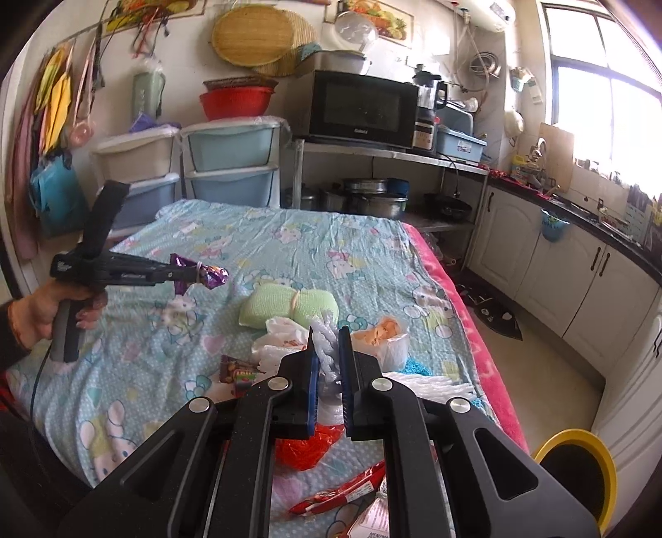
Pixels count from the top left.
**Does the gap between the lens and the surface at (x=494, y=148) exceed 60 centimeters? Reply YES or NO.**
YES

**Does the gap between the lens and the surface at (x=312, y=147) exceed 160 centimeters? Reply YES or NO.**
NO

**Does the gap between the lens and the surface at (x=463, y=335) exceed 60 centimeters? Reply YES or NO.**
NO

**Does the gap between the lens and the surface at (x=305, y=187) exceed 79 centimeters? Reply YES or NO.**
YES

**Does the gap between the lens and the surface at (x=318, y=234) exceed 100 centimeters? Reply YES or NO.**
NO

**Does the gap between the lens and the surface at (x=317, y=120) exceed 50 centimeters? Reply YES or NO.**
YES

